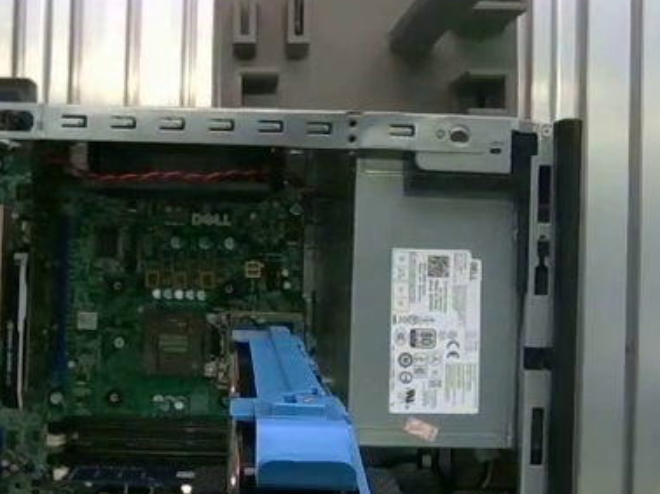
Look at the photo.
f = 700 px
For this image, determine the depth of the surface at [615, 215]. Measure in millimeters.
515 mm.
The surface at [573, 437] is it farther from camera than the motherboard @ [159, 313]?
No.
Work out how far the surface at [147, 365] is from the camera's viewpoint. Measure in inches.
17.9 in.
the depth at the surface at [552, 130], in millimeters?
334 mm.
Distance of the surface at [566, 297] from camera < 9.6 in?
No.
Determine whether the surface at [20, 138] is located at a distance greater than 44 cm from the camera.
No.
